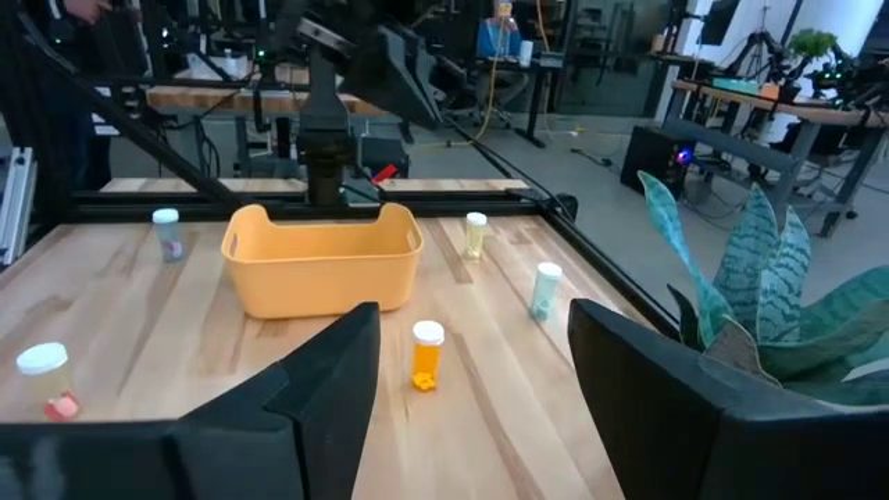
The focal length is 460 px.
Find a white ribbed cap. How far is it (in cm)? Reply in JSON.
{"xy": [427, 328], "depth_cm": 38.3}
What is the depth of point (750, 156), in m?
3.106
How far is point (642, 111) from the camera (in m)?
4.926
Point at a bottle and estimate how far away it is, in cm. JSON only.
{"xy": [477, 220], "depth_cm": 61.8}
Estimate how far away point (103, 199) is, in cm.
65.4
